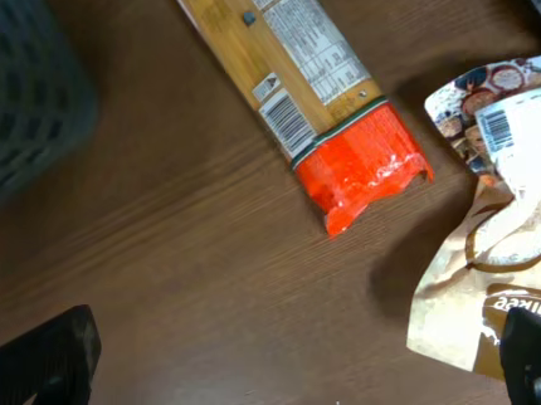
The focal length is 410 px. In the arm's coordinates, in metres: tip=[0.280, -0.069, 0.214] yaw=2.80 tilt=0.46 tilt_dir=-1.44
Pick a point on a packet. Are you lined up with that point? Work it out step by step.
Packet: at (308, 88)
Where the gripper would land: (365, 218)
Error right in the image ~ -0.037 m
Error up in the image ~ 0.093 m
Image right, in the arm's axes = (cos(yaw), sin(yaw)) = (cos(2.80), sin(2.80)) = (-0.942, 0.335)
Image up, in the arm's axes = (-sin(yaw), cos(yaw)) = (-0.335, -0.942)
Move = error right * image right + error up * image up = -0.037 * (-0.942, 0.335) + 0.093 * (-0.335, -0.942) = (0.004, -0.100) m
Target = tip + move = (0.280, -0.069) + (0.004, -0.100) = (0.284, -0.169) m
Length of the move = sqrt(0.004**2 + (-0.100)**2) = 0.100 m
Lined up (within 0.02 m)? 0.100 >= 0.02, so no
